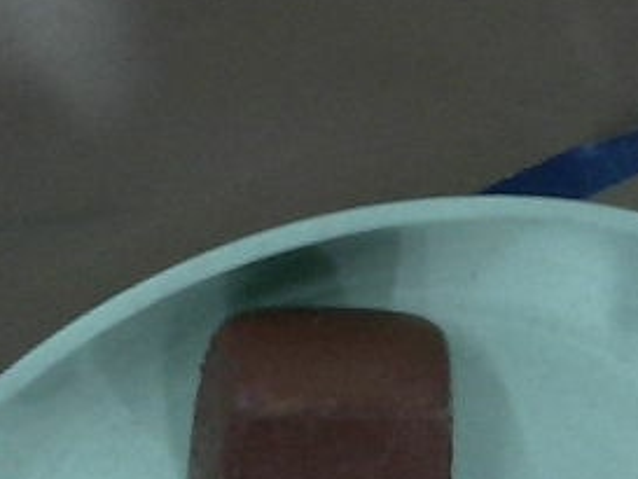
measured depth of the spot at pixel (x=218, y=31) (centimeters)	16.2
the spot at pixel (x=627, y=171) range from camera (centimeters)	18.2
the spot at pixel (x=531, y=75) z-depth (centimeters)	17.2
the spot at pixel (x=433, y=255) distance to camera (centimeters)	16.7
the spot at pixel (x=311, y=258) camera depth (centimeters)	16.2
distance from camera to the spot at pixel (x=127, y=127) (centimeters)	16.5
